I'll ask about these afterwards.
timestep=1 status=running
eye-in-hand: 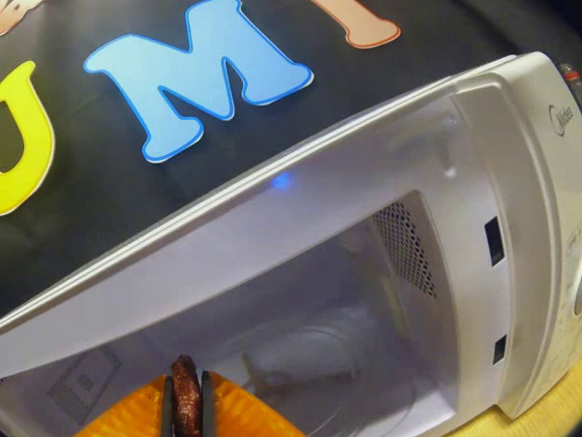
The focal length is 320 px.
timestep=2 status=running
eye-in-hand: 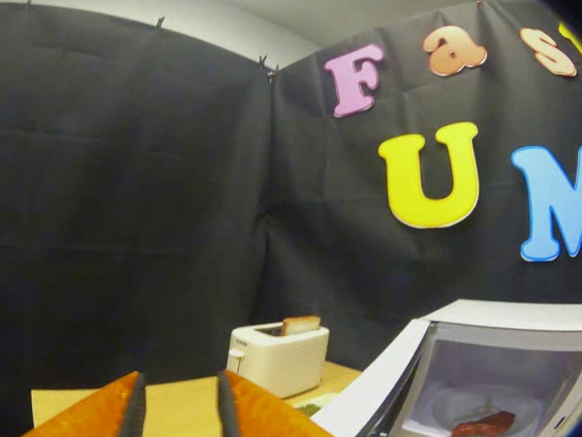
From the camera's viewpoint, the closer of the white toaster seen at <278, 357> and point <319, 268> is the white toaster seen at <278, 357>.
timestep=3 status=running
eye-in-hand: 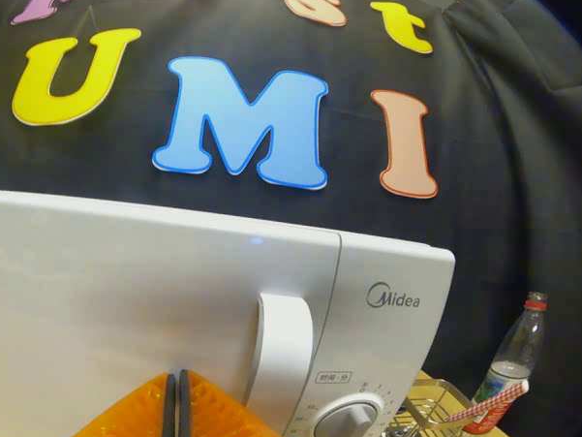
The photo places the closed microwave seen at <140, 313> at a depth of 0.11 m.
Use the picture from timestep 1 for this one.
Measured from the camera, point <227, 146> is 0.49 m away.
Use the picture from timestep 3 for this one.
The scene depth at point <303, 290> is 0.13 m.
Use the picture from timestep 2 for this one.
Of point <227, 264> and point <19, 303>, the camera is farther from point <227, 264>.
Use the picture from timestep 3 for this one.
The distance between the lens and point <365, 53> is 0.72 m.
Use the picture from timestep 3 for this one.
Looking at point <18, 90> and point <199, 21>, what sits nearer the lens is point <18, 90>.
